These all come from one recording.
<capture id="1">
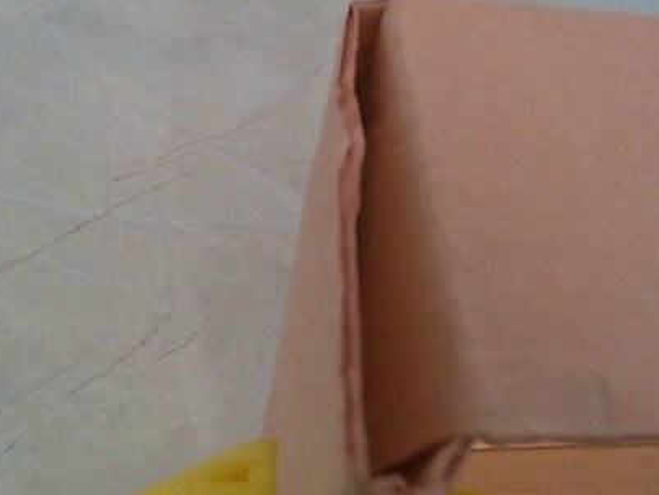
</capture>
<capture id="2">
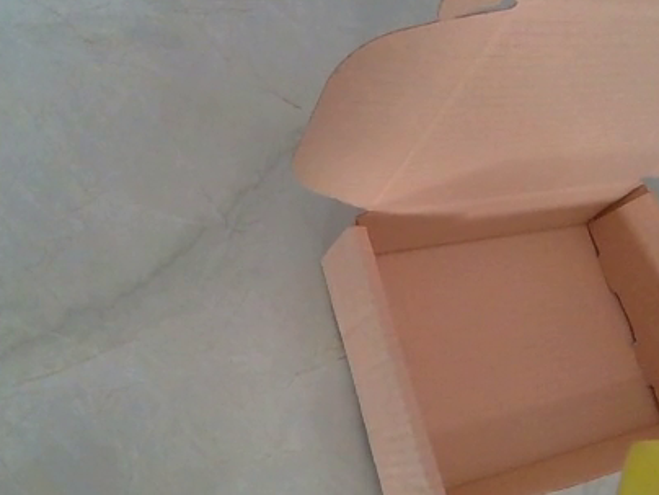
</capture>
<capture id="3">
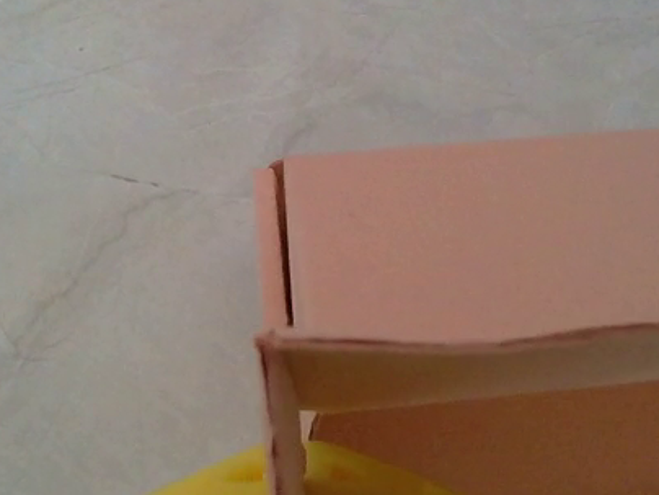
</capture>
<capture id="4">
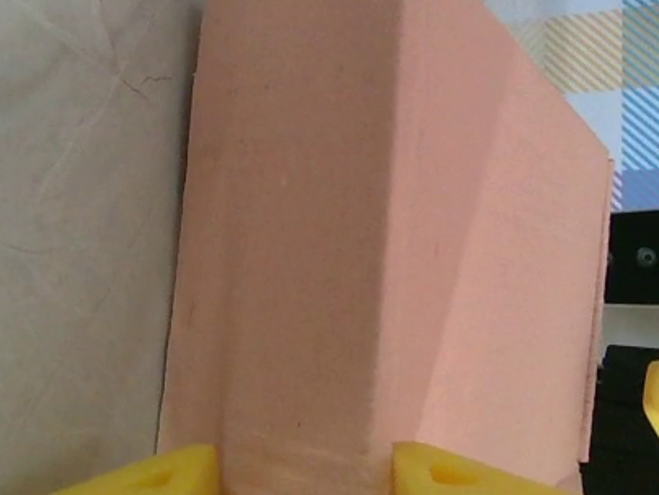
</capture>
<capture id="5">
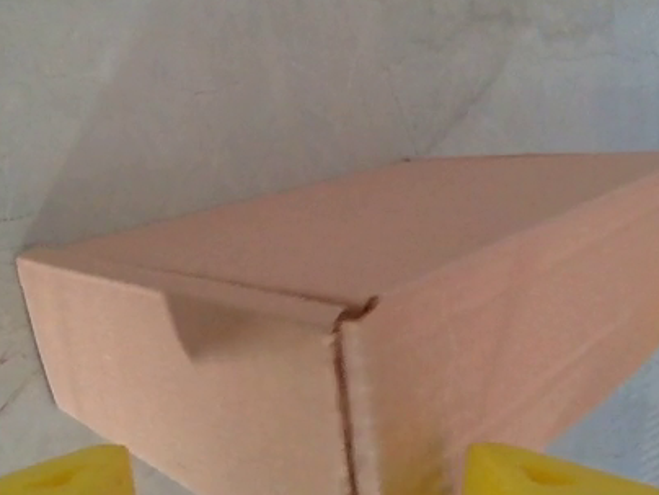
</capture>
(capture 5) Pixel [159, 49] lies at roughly 16.7 cm from the camera.
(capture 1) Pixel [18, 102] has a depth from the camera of 15.6 cm.
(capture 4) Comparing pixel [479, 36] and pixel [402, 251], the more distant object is pixel [479, 36].
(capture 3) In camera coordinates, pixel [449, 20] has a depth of 26.8 cm.
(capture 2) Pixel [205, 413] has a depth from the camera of 23.4 cm.
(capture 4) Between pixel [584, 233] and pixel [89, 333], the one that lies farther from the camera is pixel [584, 233].
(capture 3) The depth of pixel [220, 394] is 17.5 cm.
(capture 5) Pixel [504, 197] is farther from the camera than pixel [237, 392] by 4.9 cm.
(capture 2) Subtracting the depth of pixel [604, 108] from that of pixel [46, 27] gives 4.6 cm.
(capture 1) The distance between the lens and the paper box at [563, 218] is 4.4 cm.
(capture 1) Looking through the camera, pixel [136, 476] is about 11.8 cm away.
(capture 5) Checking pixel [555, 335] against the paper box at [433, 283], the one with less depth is the paper box at [433, 283].
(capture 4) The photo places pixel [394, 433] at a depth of 9.1 cm.
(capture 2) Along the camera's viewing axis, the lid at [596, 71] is 19.1 cm out.
